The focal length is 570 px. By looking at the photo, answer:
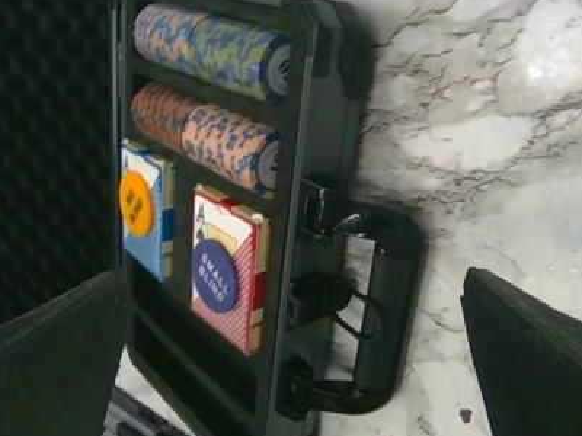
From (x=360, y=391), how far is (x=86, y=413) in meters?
0.242

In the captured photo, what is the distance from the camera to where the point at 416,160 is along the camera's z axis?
1.006ft

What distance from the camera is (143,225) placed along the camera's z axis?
16.74 inches

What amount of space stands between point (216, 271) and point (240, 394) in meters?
0.101

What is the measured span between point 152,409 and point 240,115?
47.3cm

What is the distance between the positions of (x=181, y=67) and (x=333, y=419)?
0.260 meters

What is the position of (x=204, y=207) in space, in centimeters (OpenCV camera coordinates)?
(-5.4, -0.7, 36.1)

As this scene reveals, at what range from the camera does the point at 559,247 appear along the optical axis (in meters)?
0.255

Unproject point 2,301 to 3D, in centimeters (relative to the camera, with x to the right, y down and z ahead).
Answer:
(-26.8, 7.8, 54.0)

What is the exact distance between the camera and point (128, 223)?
445mm

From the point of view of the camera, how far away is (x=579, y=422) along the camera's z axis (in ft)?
0.266

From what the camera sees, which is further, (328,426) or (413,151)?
(328,426)

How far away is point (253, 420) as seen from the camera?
0.383 m

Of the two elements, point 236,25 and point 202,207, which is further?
point 202,207

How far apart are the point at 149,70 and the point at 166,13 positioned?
60mm

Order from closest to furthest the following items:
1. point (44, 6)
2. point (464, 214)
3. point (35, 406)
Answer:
point (35, 406)
point (464, 214)
point (44, 6)

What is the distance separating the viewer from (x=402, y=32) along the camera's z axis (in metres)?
0.298

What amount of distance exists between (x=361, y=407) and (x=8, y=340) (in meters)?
0.278

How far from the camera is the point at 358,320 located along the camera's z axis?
0.357 metres

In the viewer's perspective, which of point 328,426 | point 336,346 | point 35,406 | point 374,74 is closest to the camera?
point 35,406

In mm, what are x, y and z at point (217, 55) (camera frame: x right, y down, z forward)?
(-40, -88, 309)

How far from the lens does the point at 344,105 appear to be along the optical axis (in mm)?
306
